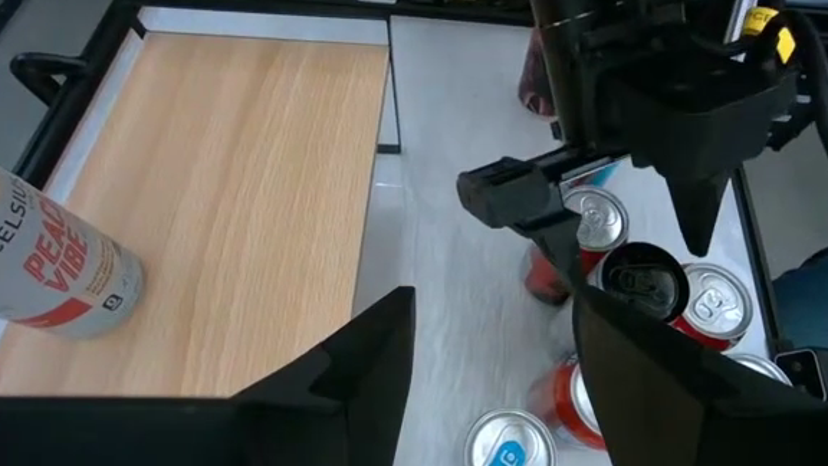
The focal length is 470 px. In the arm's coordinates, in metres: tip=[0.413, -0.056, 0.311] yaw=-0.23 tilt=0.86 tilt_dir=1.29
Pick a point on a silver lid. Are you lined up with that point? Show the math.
Silver lid: pixel (720, 311)
Spot straight below the gripper: (440, 429)
Offset right in the picture ≈ 0.184 m
Offset up in the picture ≈ 0.062 m
Picture right, in the arm's axes = (cos(yaw), sin(yaw)) = (cos(-0.23), sin(-0.23)) = (0.974, -0.228)
Picture up, in the arm's axes = (-sin(yaw), cos(yaw)) = (0.228, 0.974)
Move = offset right × picture right + offset up × picture up = 0.184 × (0.974, -0.228) + 0.062 × (0.228, 0.974) = (0.193, 0.018) m
Goal = tip + move = (0.413, -0.056) + (0.193, 0.018) = (0.606, -0.038) m
Length of the move = √(0.193² + 0.018²) = 0.194 m
Lined up (within 0.02 m)? 0.194 ≥ 0.02, so no
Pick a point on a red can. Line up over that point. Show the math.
Red can: pixel (557, 399)
Spot straight below the gripper: (440, 429)
Offset right in the picture ≈ 0.073 m
Offset up in the picture ≈ 0.011 m
Picture right, in the arm's axes = (cos(yaw), sin(yaw)) = (cos(-0.23), sin(-0.23)) = (0.974, -0.228)
Picture up, in the arm's axes = (-sin(yaw), cos(yaw)) = (0.228, 0.974)
Move = offset right × picture right + offset up × picture up = 0.073 × (0.974, -0.228) + 0.011 × (0.228, 0.974) = (0.074, -0.006) m
Goal = tip + move = (0.413, -0.056) + (0.074, -0.006) = (0.487, -0.062) m
Length of the move = √(0.074² + (-0.006)²) = 0.074 m
Lined up already (within 0.02 m)? 0.074 ≥ 0.02, so no
